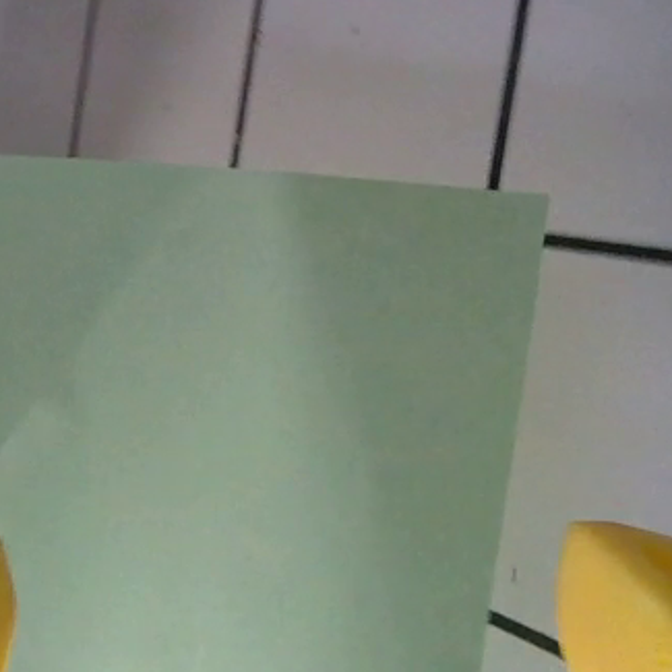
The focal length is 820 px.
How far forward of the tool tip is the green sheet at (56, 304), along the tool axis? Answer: About 4.7 inches.
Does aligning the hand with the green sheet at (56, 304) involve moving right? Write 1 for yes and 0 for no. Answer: 0
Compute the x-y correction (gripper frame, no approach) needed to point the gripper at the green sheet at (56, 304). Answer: Left: 2.2 inches / down: 1.2 inches.
